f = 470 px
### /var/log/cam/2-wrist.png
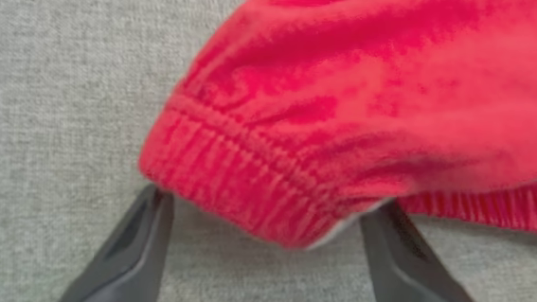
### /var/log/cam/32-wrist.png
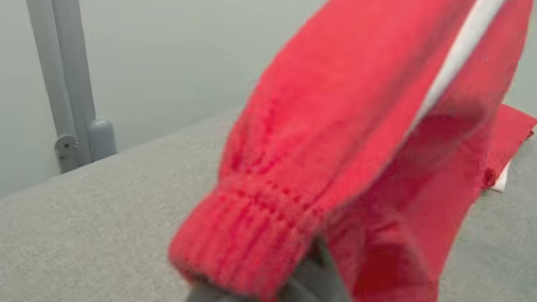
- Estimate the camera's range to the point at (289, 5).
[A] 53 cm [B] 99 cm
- B
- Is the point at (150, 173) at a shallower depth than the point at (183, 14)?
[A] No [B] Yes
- B
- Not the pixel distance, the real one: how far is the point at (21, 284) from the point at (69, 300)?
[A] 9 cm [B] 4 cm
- B
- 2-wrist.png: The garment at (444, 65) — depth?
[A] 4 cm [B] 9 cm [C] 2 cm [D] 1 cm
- B
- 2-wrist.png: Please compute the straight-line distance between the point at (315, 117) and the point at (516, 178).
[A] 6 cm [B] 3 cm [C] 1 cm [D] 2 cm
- B
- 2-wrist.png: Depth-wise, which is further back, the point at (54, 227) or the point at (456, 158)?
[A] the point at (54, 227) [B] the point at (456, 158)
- A
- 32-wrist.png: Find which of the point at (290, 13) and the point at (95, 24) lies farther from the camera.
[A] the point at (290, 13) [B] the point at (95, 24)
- A
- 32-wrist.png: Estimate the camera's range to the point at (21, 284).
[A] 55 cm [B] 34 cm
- B
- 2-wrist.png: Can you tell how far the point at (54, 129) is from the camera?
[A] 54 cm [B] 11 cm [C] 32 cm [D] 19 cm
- B
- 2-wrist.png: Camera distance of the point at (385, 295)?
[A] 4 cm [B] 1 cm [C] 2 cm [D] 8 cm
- D
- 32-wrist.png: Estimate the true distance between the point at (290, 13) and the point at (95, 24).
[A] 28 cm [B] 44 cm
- B
